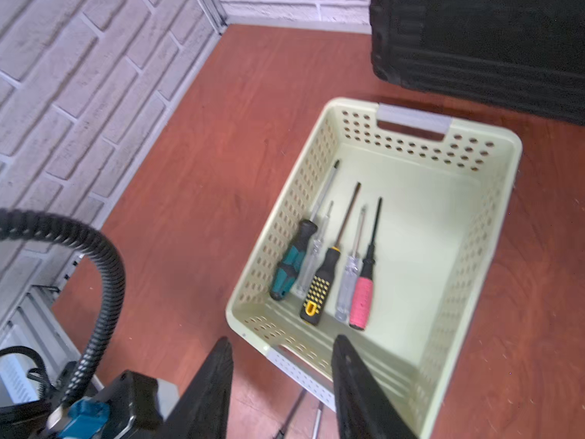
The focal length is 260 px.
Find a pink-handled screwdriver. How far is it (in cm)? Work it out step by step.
Position in the image: (364, 284)
Edges: (356, 329), (381, 198)
Apparent size = sqrt((381 - 356)^2 + (329 - 198)^2) = 133 px
Actual size ≈ 16.1 cm
Depth = focal length * actual size / apparent size = 260 * 16.1 / 133 = 31.5 cm
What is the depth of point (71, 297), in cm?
50.4
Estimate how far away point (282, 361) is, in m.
0.25
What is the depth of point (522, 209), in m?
0.30
